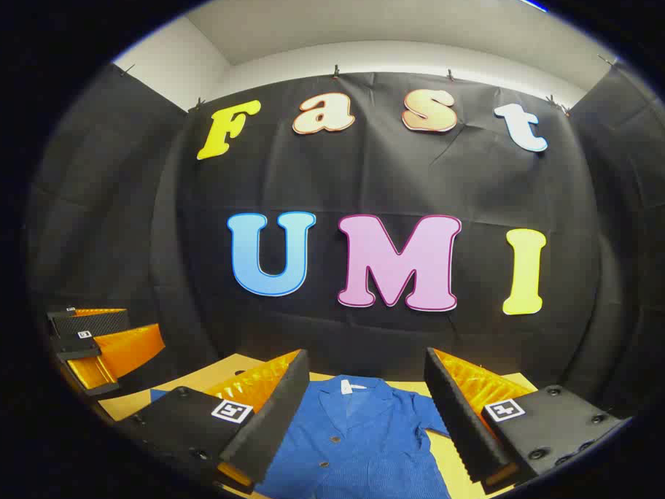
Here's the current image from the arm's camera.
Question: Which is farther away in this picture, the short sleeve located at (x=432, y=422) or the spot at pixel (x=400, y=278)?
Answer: the spot at pixel (x=400, y=278)

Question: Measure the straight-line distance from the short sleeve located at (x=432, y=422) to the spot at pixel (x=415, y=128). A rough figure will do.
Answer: 41 inches

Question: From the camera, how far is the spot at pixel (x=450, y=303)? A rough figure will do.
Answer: 24 inches

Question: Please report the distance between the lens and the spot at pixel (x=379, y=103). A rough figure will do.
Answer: 29 inches

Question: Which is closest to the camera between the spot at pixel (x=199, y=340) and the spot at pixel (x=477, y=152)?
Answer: the spot at pixel (x=477, y=152)

